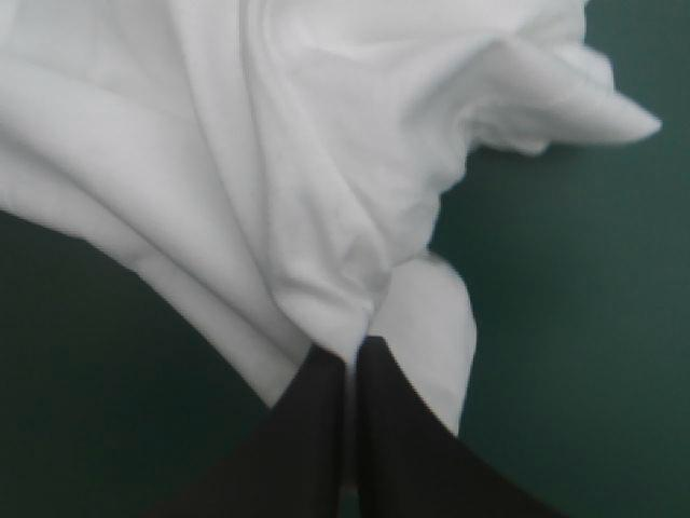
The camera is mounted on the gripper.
**How far is the spot at column 19, row 413 from where the picture was taken (cm)? Leave out the unit.**
22.2

**Quick one: the spot at column 588, row 417 or the spot at column 51, row 489, which is farther out from the camera?**
spot at column 51, row 489

**Estimate how far the spot at column 588, row 417 lies from the spot at column 684, row 90 in the physical scene. Use cm. Leave out the unit.**
11.0

**Checking: how far is the spot at column 616, row 72 from my camera right now (cm)? Leave out the unit.**
17.0

